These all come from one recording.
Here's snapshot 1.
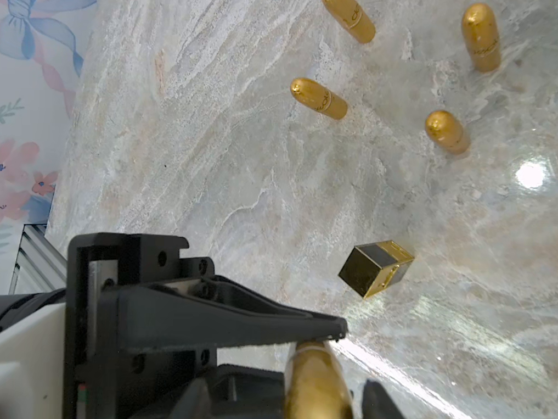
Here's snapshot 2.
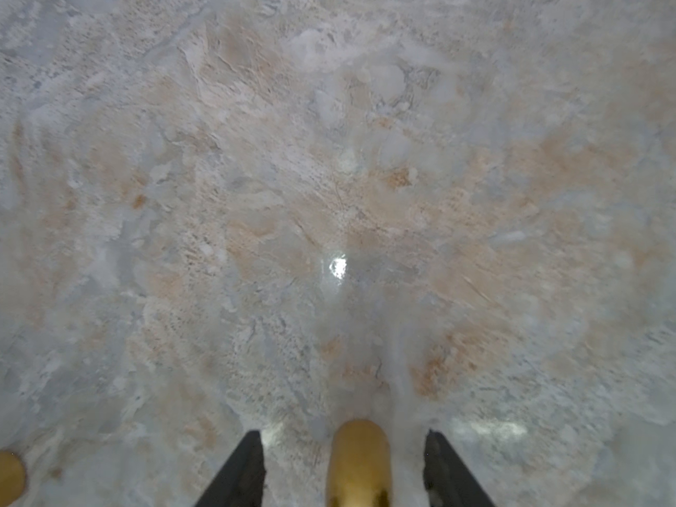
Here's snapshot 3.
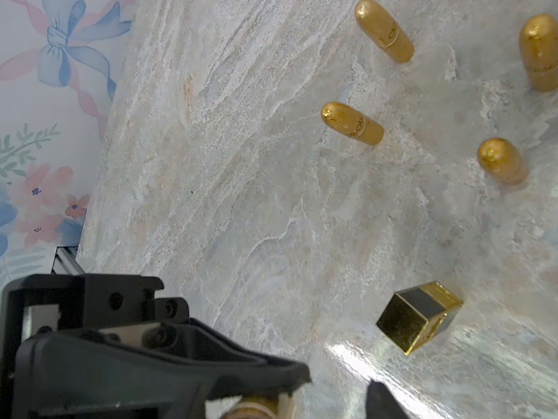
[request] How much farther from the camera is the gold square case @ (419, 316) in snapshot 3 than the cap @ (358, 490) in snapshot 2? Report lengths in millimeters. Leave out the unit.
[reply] 113
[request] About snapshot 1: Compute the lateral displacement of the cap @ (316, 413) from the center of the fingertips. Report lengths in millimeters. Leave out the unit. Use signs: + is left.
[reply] -6
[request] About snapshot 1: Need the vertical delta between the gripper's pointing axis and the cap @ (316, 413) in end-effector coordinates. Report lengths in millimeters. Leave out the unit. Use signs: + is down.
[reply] +3
